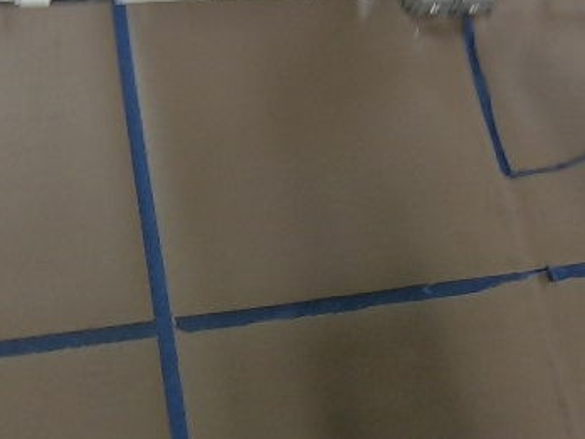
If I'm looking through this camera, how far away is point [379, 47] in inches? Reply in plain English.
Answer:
Point [379, 47] sits 22.0 in from the camera.
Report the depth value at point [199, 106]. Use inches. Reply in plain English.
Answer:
Point [199, 106] sits 20.3 in from the camera.
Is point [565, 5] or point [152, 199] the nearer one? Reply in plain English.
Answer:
For point [565, 5] versus point [152, 199], closer to the camera is point [152, 199].
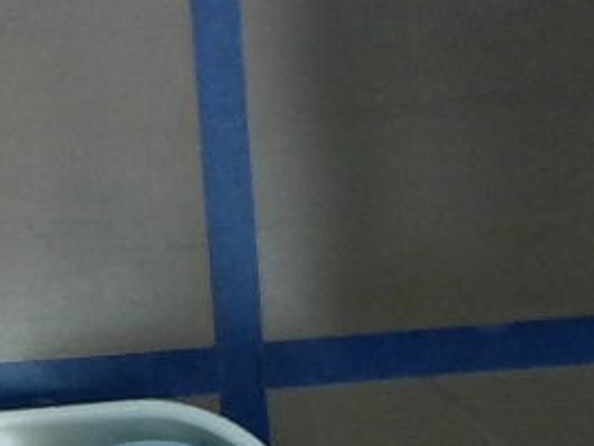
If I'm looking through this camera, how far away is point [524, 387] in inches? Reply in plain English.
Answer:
Point [524, 387] sits 8.4 in from the camera.
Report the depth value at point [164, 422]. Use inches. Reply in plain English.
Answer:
Point [164, 422] sits 7.9 in from the camera.
